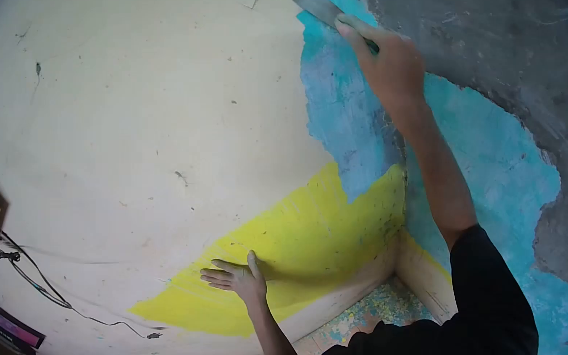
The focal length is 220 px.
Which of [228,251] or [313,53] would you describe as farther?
[228,251]

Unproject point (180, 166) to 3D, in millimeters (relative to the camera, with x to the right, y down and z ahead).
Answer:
(-152, -17, 304)

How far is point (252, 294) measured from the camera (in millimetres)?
451

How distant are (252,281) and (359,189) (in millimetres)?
342

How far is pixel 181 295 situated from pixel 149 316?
0.498ft

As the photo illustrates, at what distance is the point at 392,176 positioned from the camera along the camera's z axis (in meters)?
0.57

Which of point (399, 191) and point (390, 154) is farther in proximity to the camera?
point (399, 191)

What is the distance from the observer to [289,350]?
1.364ft

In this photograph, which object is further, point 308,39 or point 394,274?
point 394,274

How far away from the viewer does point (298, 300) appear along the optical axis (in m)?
0.78

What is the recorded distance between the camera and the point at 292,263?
23.71 inches

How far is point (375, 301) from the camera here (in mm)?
1282

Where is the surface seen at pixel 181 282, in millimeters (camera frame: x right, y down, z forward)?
(-244, 250, 447)

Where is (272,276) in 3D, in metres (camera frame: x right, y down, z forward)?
(-0.033, 0.291, 0.613)

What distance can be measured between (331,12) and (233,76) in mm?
159

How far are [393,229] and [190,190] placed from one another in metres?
0.78

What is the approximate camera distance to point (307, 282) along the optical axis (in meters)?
0.72

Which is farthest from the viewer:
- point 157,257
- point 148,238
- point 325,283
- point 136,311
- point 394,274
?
point 394,274

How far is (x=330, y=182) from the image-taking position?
473mm

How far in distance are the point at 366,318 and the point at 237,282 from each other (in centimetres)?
124.7

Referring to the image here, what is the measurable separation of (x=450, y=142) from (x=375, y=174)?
21.7cm

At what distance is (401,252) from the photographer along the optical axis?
991mm

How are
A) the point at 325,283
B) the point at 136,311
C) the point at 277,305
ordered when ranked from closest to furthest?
the point at 136,311 < the point at 277,305 < the point at 325,283
